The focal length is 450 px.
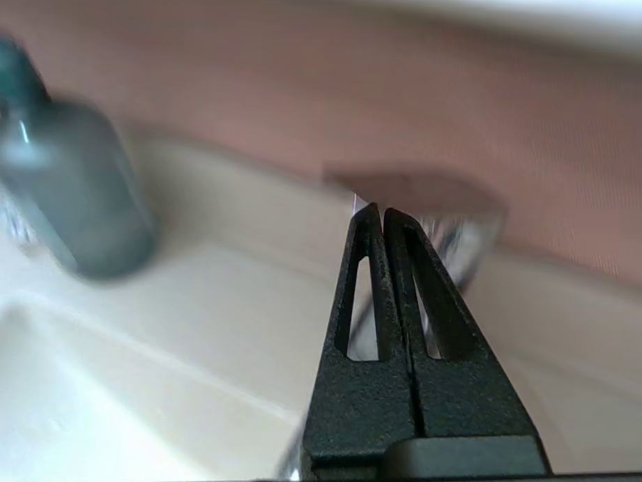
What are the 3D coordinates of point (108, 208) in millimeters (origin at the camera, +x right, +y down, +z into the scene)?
(-152, -23, 331)

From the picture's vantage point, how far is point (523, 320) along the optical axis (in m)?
0.28

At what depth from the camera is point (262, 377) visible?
302mm

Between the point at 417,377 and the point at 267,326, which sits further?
the point at 267,326

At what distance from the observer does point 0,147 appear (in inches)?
11.42

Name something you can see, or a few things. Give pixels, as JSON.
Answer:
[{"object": "blurred chrome tap", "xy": [463, 241]}]

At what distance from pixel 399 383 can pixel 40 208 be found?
0.32 metres

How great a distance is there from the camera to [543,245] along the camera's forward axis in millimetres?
252

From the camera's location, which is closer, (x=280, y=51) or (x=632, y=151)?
(x=632, y=151)

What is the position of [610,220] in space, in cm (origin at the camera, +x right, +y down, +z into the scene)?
(15.2, -1.1, 22.3)

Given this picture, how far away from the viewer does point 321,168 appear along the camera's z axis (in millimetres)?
300

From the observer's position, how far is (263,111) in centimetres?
29.4

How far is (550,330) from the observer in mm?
276

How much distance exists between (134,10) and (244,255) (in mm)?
185

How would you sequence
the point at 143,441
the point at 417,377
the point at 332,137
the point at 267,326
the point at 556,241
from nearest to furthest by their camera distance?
the point at 417,377 → the point at 556,241 → the point at 332,137 → the point at 267,326 → the point at 143,441

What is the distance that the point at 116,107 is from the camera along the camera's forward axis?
0.37 m

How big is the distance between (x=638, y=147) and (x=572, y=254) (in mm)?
74

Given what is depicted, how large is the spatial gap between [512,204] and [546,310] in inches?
2.93
